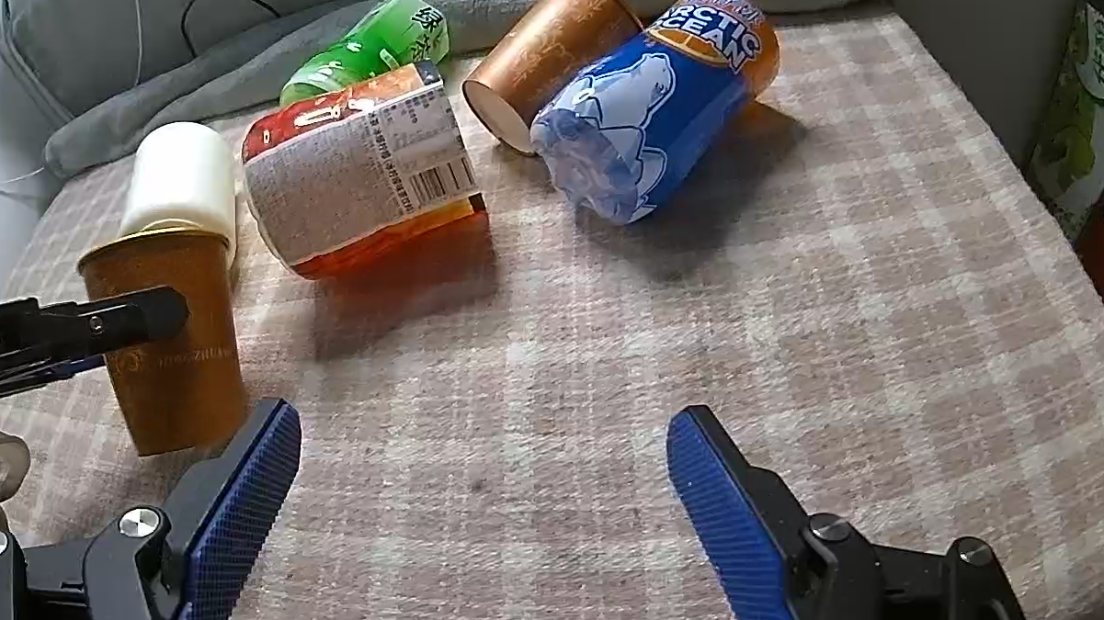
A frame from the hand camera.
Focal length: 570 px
- Determine the physical width of the red-labelled bottle at (365, 173).
- 0.095 m
- Checking: how far is the Arctic Ocean bottle at (645, 113) from my camera right now?
- 0.207 m
- I'd like the distance from the camera to the plaid blanket at (797, 343).
- 0.184 m
